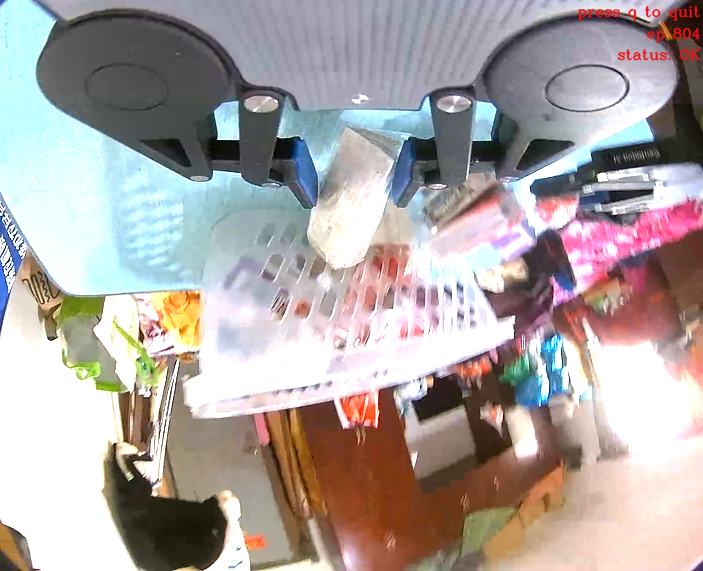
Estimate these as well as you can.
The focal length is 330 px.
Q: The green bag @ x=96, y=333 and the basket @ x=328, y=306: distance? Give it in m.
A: 0.57 m
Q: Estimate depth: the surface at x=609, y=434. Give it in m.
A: 2.57 m
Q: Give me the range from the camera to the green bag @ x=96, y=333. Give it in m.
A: 0.49 m
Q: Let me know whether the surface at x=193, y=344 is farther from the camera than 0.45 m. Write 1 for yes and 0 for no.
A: 1
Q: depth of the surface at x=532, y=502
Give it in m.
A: 2.46 m
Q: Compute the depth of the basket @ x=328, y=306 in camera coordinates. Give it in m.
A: 0.21 m
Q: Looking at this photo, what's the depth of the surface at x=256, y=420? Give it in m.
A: 2.35 m
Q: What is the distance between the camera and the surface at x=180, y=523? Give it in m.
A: 0.79 m
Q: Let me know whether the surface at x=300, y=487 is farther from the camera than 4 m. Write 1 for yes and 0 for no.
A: 0
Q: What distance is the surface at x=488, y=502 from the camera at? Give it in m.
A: 2.31 m
